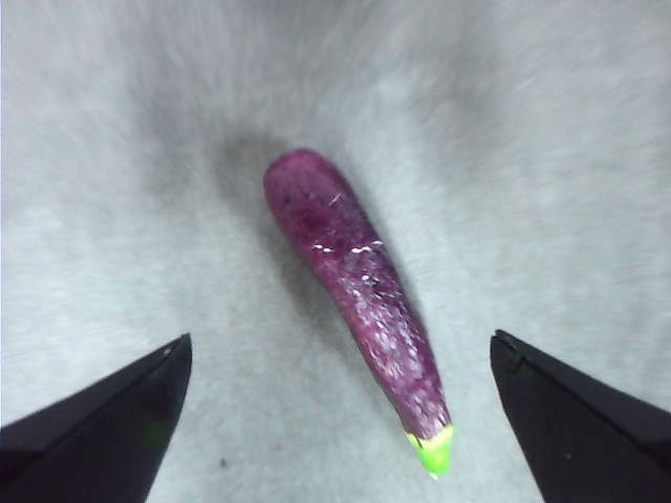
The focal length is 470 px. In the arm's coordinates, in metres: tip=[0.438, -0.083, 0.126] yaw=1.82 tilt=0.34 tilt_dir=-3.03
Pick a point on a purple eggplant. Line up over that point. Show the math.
Purple eggplant: at (316, 206)
Where the gripper would land: (334, 307)
Gap right in the picture ~ -0.008 m
Gap up in the picture ~ 0.045 m
Picture right, in the arm's axes = (cos(yaw), sin(yaw)) = (cos(1.82), sin(1.82)) = (-0.247, 0.969)
Picture up, in the arm's axes = (-sin(yaw), cos(yaw)) = (-0.969, -0.247)
Move = gap right * picture right + gap up * picture up = -0.008 * (-0.247, 0.969) + 0.045 * (-0.969, -0.247) = (-0.042, -0.019) m
New position = tip + move = (0.438, -0.083) + (-0.042, -0.019) = (0.396, -0.102) m
Distance to move = sqrt((-0.042)**2 + (-0.019)**2) = 0.046 m
Lined up before moving (within 0.02 m)? 0.046 >= 0.02, so no
